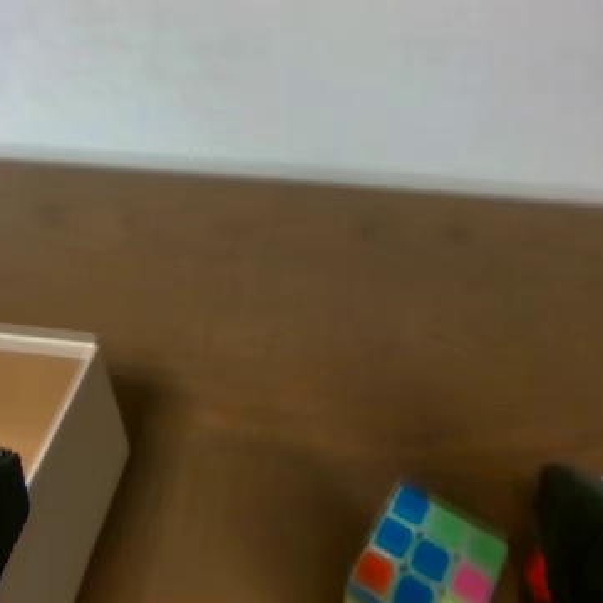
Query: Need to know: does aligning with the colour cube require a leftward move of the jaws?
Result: No
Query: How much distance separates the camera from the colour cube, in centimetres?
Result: 24.5
